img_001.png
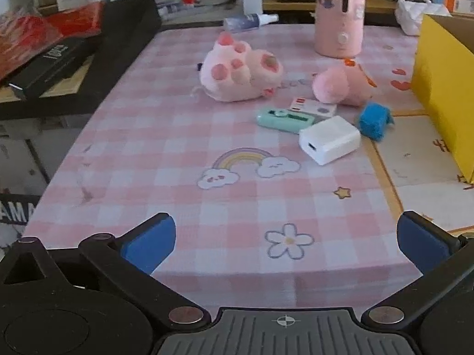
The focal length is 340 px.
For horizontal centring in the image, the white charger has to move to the left.
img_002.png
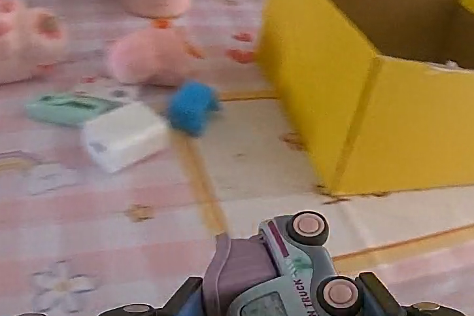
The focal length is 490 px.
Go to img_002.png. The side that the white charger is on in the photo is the left.
